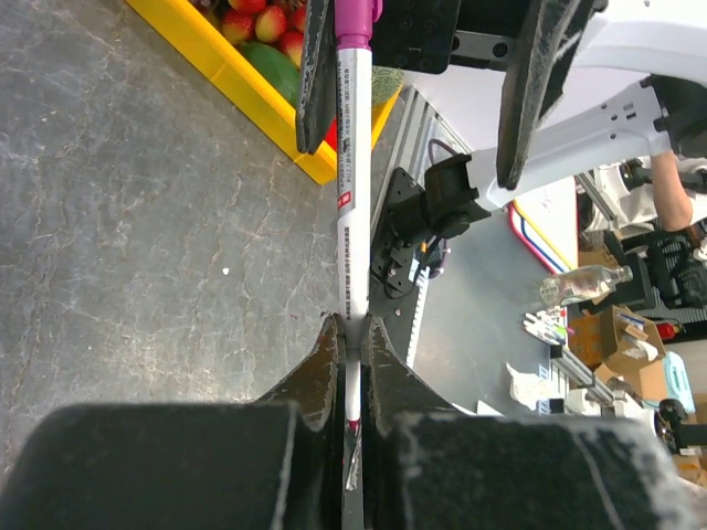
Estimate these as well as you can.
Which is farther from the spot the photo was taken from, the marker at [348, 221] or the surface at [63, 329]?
The surface at [63, 329]
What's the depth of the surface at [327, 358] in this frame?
4.2 inches
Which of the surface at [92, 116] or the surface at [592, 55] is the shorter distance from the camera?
The surface at [592, 55]
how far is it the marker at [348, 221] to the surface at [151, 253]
12.1 inches
